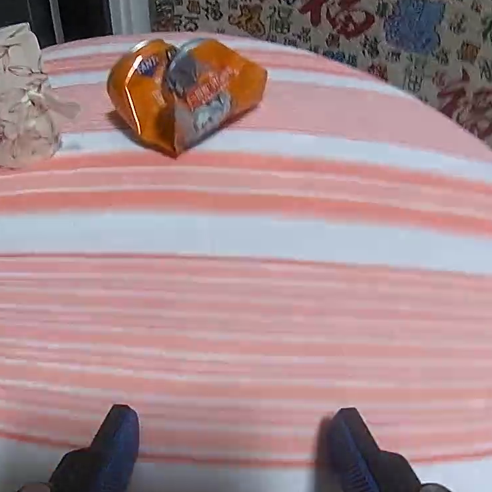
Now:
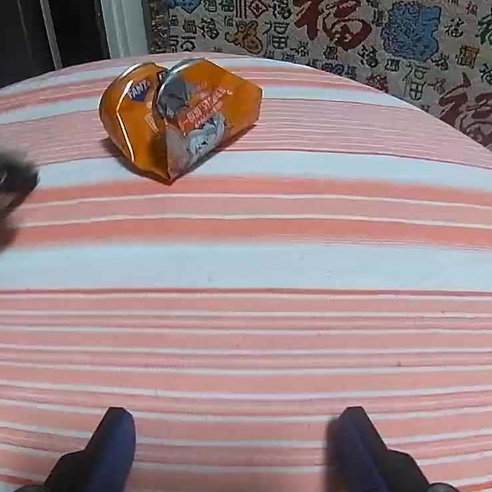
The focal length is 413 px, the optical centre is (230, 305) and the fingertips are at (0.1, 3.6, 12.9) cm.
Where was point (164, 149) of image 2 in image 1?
[171, 123]
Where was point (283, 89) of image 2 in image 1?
[288, 73]
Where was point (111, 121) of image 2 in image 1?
[118, 94]
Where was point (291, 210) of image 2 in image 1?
[293, 187]
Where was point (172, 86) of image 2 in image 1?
[183, 63]
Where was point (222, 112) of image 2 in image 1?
[228, 91]
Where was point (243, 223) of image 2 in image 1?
[246, 197]
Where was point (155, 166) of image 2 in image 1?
[161, 139]
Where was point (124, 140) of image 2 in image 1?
[131, 113]
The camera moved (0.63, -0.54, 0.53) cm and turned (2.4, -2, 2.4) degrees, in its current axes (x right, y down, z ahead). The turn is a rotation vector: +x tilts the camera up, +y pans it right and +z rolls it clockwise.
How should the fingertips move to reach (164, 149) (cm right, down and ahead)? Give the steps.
Match in image 1: (171, 123)
Lens distortion: too large to triangulate
Depth ≈ 21.0 cm
Right of the camera ≈ -3.6 cm
Down from the camera ≈ -8.5 cm
Offset = (right, down, depth) - fingertips = (-3.6, -8.5, 21.0) - (0.1, 3.6, 12.9) = (-3.7, -12.1, 8.1) cm
If I closed now, would that point be between the fingertips? no
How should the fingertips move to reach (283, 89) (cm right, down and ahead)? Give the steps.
Match in image 1: (288, 73)
Lens distortion: too large to triangulate
Depth ≈ 29.0 cm
Right of the camera ≈ 4.2 cm
Down from the camera ≈ -17.0 cm
Offset = (right, down, depth) - fingertips = (4.2, -17.0, 29.0) - (0.1, 3.6, 12.9) = (4.1, -20.6, 16.1) cm
If I closed now, would that point be between the fingertips? no
